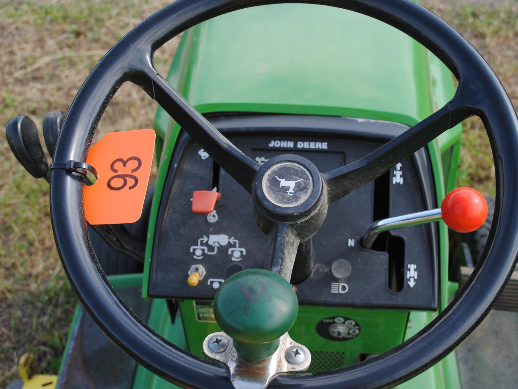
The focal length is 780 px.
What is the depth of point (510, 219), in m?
0.576
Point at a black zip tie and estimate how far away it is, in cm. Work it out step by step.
Pixel: (79, 170)
Opposite edges: (53, 162), (98, 177)
Size in the image = √((98 - 53)² + (177 - 162)²) = 47 px
Real size ≈ 3.7 cm
Depth = focal length · real size / size in the image = 780 · 3.7 / 47 = 61.4 cm
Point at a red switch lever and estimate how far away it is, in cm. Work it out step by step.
Pixel: (464, 209)
Opposite edges: (440, 207), (487, 211)
Size in the image = √((487 - 440)² + (211 - 207)²) = 47 px
Real size ≈ 3.6 cm
Depth = focal length · real size / size in the image = 780 · 3.6 / 47 = 59.7 cm
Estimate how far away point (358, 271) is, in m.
0.697
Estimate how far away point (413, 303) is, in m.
0.682
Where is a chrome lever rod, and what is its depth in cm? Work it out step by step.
Pixel: (398, 224)
Opposite edges: (360, 239), (440, 210)
Size in the image = √((440 - 360)² + (239 - 210)²) = 85 px
Real size ≈ 7.1 cm
Depth = focal length · real size / size in the image = 780 · 7.1 / 85 = 65.2 cm
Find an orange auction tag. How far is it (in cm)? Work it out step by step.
Pixel: (118, 176)
Opposite edges: (104, 222), (135, 131)
Size in the image = √((135 - 104)² + (222 - 131)²) = 96 px
Real size ≈ 7.9 cm
Depth = focal length · real size / size in the image = 780 · 7.9 / 96 = 64.2 cm
